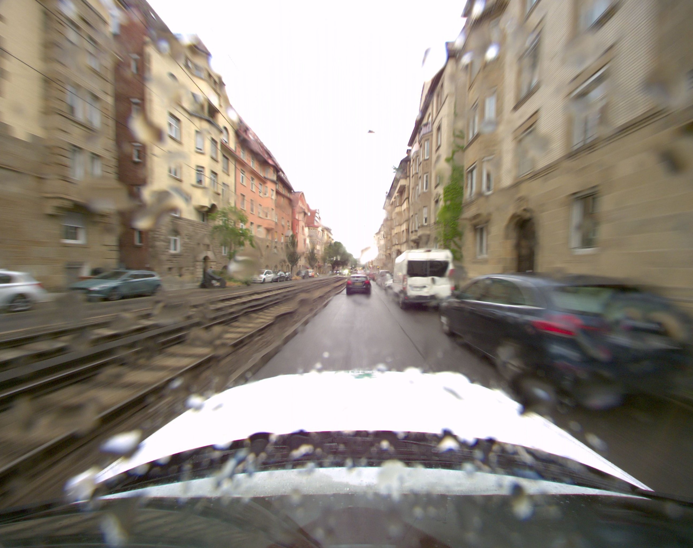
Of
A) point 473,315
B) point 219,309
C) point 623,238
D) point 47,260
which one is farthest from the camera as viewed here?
point 47,260

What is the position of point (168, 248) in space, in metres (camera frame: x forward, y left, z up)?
(21.89, 15.42, 1.96)

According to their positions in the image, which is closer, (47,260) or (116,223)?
(47,260)

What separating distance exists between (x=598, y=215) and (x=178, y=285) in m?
27.5

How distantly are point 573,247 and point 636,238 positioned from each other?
219 centimetres

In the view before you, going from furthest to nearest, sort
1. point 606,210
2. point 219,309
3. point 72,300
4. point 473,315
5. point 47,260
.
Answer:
1. point 47,260
2. point 72,300
3. point 219,309
4. point 606,210
5. point 473,315

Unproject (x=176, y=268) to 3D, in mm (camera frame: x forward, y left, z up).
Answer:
(22903, 15481, 345)

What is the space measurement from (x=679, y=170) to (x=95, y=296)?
19868 mm

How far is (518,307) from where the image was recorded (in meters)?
3.43

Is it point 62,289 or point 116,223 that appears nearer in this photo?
point 62,289

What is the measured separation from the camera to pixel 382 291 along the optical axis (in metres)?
22.8

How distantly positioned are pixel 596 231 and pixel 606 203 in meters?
0.75

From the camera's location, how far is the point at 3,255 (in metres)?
11.8

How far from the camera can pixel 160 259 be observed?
69.1 feet

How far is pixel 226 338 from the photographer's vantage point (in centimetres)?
624

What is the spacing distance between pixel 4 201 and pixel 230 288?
43.6 feet

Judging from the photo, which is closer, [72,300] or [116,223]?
[72,300]

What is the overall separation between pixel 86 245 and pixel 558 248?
23.7m

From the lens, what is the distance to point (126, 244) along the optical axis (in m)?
20.5

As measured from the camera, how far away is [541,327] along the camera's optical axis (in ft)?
9.89

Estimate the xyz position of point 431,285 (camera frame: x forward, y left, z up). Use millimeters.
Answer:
(10327, -3206, -524)

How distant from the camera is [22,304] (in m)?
8.94

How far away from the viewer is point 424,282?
1035cm
